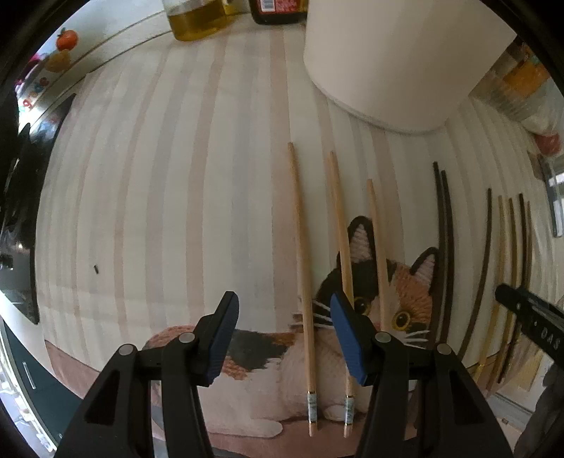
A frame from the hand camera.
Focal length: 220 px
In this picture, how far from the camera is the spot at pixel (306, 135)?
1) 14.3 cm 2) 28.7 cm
1
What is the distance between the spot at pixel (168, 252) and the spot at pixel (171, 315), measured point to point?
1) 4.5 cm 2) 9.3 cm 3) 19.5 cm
1
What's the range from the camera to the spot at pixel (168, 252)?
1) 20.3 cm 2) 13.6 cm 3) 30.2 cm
2
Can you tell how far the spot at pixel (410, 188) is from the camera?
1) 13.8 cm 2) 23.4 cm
1
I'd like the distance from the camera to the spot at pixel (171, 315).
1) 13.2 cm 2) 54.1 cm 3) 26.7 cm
1
